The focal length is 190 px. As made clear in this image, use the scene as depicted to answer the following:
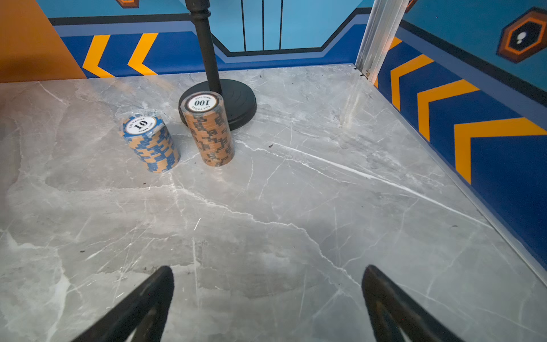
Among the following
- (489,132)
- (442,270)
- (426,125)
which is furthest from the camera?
(426,125)

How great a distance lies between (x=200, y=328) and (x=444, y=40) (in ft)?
1.447

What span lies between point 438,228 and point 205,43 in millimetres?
304

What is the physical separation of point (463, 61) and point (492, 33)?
0.035m

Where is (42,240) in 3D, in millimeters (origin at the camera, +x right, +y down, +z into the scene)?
(-198, 62, 169)

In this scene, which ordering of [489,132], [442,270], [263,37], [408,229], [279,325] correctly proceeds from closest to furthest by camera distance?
[279,325] → [442,270] → [408,229] → [489,132] → [263,37]

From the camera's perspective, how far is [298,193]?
0.202 metres

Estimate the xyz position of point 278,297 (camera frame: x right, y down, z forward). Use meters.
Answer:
(0.009, 0.093, 0.145)

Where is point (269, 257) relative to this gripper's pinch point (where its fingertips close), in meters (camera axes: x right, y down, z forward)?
(0.003, 0.022, 0.068)

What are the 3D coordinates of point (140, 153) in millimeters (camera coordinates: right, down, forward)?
(-127, -11, 193)

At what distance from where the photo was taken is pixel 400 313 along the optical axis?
0.068m

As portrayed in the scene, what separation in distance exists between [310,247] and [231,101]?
206 mm

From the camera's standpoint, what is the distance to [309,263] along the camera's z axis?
0.523ft

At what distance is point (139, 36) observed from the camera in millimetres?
351

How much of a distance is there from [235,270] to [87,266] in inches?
4.77

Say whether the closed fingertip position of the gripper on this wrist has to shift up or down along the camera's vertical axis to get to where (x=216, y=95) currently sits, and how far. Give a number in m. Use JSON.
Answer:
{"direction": "up", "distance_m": 0.116}

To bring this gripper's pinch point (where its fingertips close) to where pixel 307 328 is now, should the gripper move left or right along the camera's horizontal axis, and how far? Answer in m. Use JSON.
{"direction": "right", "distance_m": 0.030}

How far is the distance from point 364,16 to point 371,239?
411mm

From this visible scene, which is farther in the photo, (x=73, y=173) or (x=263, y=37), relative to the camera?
(x=263, y=37)

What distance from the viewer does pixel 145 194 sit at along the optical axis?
200 mm

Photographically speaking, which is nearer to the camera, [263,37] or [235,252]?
[235,252]

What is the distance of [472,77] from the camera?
0.252 m

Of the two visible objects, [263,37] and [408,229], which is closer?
[408,229]

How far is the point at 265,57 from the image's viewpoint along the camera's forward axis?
0.408 m

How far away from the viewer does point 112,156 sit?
23.2cm

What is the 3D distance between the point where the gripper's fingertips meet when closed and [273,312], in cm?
6.7

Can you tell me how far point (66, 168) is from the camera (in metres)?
0.220
